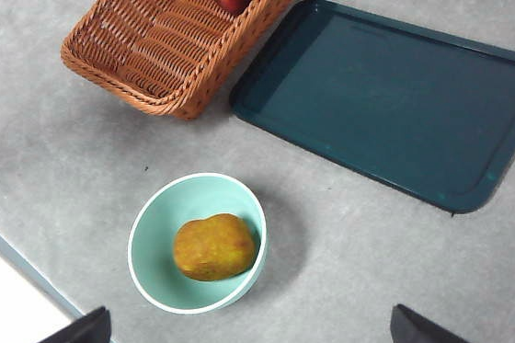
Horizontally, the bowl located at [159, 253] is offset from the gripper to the left.
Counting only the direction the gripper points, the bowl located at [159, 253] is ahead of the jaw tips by 0.23 m.
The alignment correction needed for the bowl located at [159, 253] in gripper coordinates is 0.08 m to the left and 0.09 m down.
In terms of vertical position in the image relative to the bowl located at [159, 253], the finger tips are further down.
